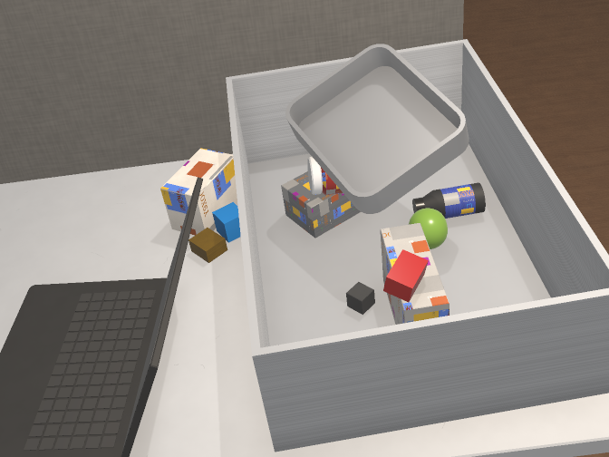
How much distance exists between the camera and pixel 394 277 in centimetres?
90.2

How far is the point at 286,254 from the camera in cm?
115.0

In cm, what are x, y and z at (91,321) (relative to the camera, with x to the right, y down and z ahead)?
(-29.7, 13.0, 107.4)

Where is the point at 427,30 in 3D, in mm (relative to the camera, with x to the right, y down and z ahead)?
(252, -406, 1570)

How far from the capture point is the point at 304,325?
103.5 cm

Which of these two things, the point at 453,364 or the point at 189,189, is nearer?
the point at 453,364

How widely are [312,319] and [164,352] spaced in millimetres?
203

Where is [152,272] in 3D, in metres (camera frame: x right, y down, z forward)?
(-0.229, 0.066, 1.157)

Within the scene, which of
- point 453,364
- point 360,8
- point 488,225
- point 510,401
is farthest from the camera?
point 360,8

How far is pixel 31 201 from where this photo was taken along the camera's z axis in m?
1.334

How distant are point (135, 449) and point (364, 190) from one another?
1.479 feet

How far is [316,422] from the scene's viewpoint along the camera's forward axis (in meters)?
0.867

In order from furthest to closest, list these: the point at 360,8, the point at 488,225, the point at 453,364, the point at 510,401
1. the point at 360,8
2. the point at 488,225
3. the point at 510,401
4. the point at 453,364

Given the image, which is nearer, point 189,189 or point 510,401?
point 510,401

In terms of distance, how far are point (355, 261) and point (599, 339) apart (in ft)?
1.262

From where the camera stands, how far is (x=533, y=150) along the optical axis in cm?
100.1

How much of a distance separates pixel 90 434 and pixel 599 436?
1.949 feet

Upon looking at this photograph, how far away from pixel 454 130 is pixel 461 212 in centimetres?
14.1

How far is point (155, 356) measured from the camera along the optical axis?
0.774 metres

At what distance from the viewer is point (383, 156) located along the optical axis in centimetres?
108.4

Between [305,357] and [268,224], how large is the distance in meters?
0.441

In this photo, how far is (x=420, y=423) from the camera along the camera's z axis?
2.930 feet
